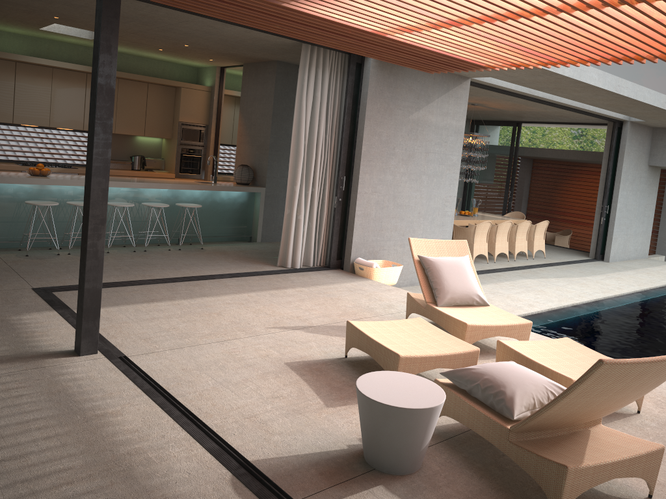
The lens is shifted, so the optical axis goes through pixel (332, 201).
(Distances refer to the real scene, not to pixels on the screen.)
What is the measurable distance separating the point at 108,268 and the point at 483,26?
4805 millimetres

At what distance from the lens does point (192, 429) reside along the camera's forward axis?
3.12 meters

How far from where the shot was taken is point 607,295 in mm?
9454

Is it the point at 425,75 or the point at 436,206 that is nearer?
the point at 425,75

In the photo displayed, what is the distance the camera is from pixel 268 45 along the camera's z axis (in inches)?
312

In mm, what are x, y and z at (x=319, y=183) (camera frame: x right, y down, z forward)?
(-180, -240, 7752)

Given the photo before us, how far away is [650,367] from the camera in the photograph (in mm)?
2616

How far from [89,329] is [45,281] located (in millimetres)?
2178

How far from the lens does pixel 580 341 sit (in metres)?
6.70

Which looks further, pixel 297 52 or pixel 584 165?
pixel 584 165

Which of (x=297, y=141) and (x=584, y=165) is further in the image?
(x=584, y=165)

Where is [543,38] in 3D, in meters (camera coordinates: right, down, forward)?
(1.86, -1.44, 5.07)

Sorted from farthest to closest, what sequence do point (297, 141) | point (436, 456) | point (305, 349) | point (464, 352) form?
point (297, 141), point (305, 349), point (464, 352), point (436, 456)

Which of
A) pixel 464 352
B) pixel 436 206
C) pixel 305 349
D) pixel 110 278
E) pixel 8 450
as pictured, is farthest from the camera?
pixel 436 206

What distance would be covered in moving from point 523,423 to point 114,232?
257 inches

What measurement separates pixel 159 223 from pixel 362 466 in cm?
615

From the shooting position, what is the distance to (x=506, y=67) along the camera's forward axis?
6.67m

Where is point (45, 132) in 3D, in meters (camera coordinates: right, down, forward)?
(-4.84, -1.15, 9.68)

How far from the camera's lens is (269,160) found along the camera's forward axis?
30.6 ft

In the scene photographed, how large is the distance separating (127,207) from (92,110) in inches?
174

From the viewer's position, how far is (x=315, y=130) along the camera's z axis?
7587 mm

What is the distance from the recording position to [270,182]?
30.8ft

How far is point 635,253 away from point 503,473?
13.0 m
